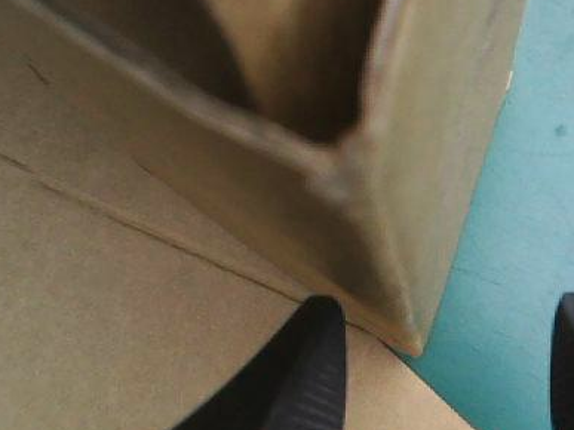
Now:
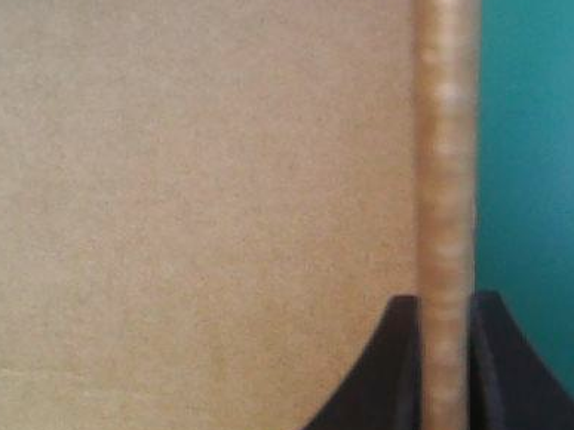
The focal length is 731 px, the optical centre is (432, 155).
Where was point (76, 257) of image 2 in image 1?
out of view
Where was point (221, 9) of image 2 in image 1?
out of view
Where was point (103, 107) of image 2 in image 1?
out of view
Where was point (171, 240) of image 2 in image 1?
out of view
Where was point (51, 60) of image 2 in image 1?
out of view
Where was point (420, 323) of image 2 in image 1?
on the gripper
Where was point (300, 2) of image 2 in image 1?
out of view
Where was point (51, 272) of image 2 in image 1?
out of view
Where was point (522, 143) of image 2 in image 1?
out of view
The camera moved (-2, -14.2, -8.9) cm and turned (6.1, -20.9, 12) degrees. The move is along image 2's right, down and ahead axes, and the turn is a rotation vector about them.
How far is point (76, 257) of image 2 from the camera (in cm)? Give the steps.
In image 1: out of view, so can't triangulate
Estimated depth ≈ 17.6 cm
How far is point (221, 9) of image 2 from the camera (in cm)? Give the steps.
In image 1: out of view, so can't triangulate
Estimated depth ≈ 16.4 cm
